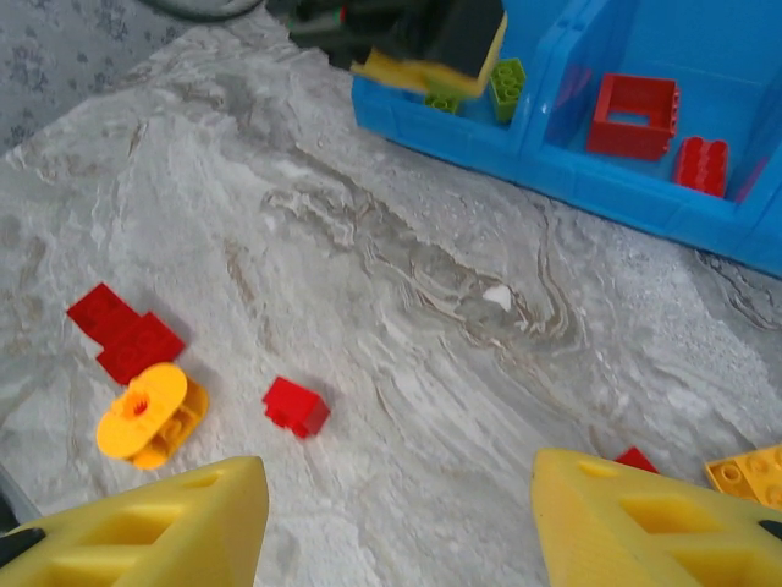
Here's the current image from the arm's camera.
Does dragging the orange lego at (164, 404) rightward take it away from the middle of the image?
no
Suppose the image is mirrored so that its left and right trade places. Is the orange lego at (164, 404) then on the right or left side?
right
